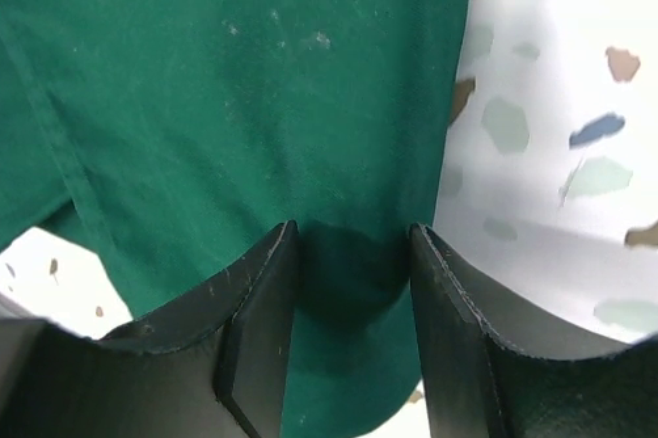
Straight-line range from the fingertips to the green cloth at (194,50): 0.09m.
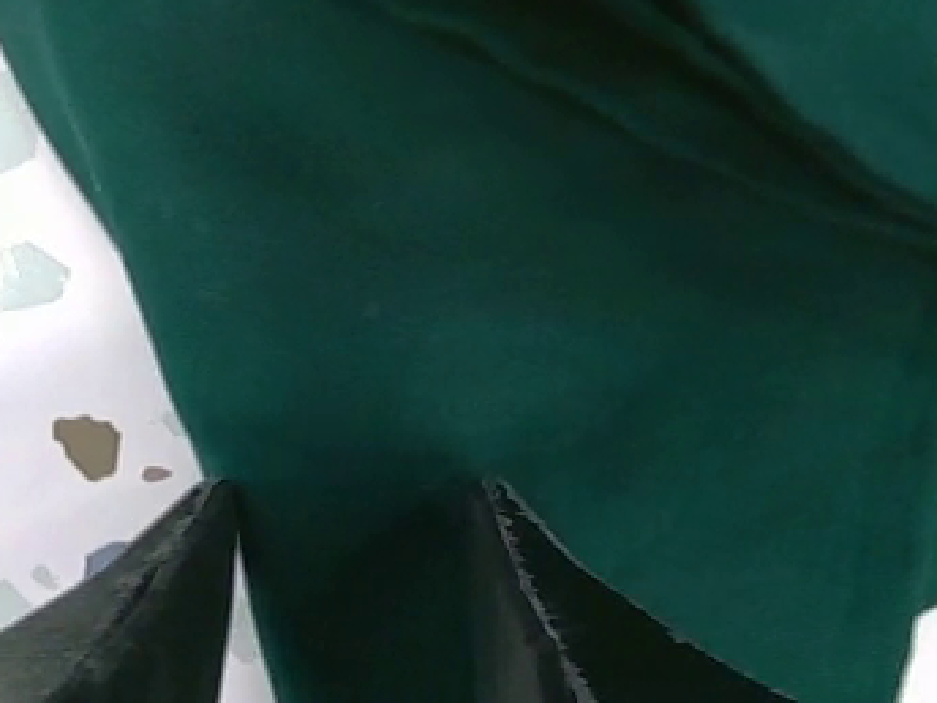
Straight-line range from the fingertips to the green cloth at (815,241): 0.11m.
